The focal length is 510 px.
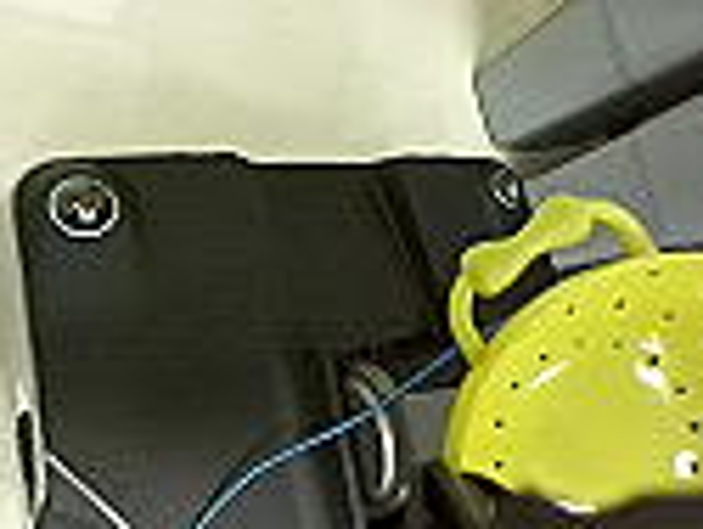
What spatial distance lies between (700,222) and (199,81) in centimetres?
81.1

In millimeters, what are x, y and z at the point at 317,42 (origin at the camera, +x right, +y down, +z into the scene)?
(-64, -422, 969)

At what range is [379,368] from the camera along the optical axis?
429mm

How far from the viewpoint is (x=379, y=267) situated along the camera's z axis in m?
0.61

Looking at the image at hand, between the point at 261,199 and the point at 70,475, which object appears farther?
the point at 261,199

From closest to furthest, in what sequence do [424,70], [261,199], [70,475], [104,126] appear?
1. [70,475]
2. [261,199]
3. [104,126]
4. [424,70]

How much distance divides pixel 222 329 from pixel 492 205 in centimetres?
42.1

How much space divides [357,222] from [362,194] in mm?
45

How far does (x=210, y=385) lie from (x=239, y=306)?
0.07m

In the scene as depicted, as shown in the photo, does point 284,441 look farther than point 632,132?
No

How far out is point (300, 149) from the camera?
91.9cm

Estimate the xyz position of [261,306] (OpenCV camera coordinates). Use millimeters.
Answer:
(-83, 39, 475)

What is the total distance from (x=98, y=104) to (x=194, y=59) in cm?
17.7

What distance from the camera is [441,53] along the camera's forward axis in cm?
108.9

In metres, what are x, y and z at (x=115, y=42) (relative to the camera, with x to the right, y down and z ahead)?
(-0.364, -0.344, 0.794)

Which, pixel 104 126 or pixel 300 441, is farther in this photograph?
pixel 104 126

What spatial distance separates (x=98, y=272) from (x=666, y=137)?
0.80 meters

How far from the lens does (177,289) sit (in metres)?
0.45

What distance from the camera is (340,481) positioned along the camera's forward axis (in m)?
0.43

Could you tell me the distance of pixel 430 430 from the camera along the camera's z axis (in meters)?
0.39

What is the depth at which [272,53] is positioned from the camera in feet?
3.02

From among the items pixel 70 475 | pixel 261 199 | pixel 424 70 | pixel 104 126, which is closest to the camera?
pixel 70 475

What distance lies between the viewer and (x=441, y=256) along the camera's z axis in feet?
2.05
